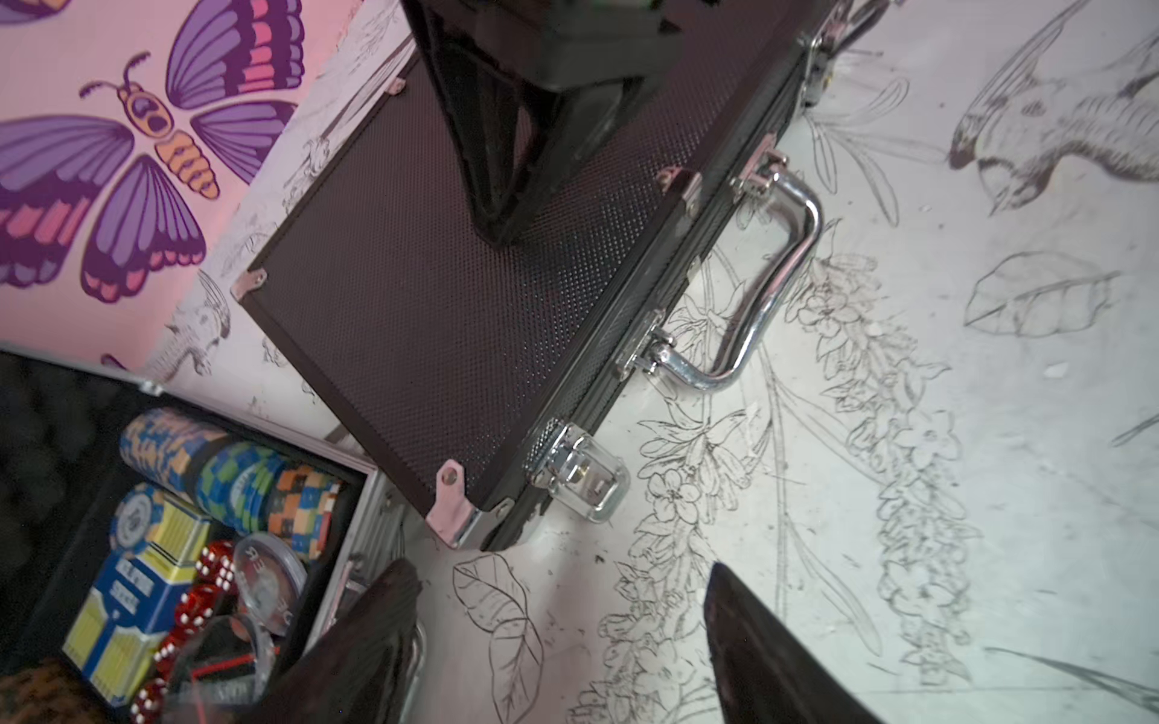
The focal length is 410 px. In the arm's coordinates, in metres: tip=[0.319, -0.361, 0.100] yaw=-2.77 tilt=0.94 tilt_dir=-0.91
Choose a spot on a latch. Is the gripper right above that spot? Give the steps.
Latch: pixel (577, 477)
Going straight down, the gripper lands at: (638, 567)
Error right in the image: about -0.016 m
Error up in the image: about 0.031 m
Image right, in the arm's axes = (cos(yaw), sin(yaw)) = (cos(-2.77), sin(-2.77)) = (-0.932, -0.363)
Image up, in the arm's axes = (-sin(yaw), cos(yaw)) = (0.363, -0.932)
Move = error right * image right + error up * image up = -0.016 * (-0.932, -0.363) + 0.031 * (0.363, -0.932) = (0.026, -0.023) m
Goal = tip + move = (0.319, -0.361) + (0.026, -0.023) = (0.345, -0.384) m
Length of the move = sqrt(0.026^2 + (-0.023)^2) = 0.035 m
Lined up (within 0.02 m)? 0.035 >= 0.02, so no
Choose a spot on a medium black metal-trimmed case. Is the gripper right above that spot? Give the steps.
Medium black metal-trimmed case: pixel (408, 326)
Going straight down, the gripper lands at: (638, 567)
Error right in the image: about -0.081 m
Error up in the image: about 0.090 m
Image right, in the arm's axes = (cos(yaw), sin(yaw)) = (cos(-2.77), sin(-2.77)) = (-0.932, -0.363)
Image up, in the arm's axes = (-sin(yaw), cos(yaw)) = (0.363, -0.932)
Move = error right * image right + error up * image up = -0.081 * (-0.932, -0.363) + 0.090 * (0.363, -0.932) = (0.108, -0.054) m
Goal = tip + move = (0.319, -0.361) + (0.108, -0.054) = (0.427, -0.415) m
Length of the move = sqrt(0.108^2 + (-0.054)^2) = 0.121 m
Lined up (within 0.02 m)? 0.121 >= 0.02, so no
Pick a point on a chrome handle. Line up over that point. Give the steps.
Chrome handle: pixel (771, 282)
Going straight down, the gripper lands at: (638, 567)
Error right in the image: about 0.072 m
Error up in the image: about 0.111 m
Image right, in the arm's axes = (cos(yaw), sin(yaw)) = (cos(-2.77), sin(-2.77)) = (-0.932, -0.363)
Image up, in the arm's axes = (-sin(yaw), cos(yaw)) = (0.363, -0.932)
Move = error right * image right + error up * image up = 0.072 * (-0.932, -0.363) + 0.111 * (0.363, -0.932) = (-0.027, -0.130) m
Goal = tip + move = (0.319, -0.361) + (-0.027, -0.130) = (0.292, -0.491) m
Length of the move = sqrt((-0.027)^2 + (-0.130)^2) = 0.133 m
Lined up before the move (within 0.02 m)? 0.133 >= 0.02, so no
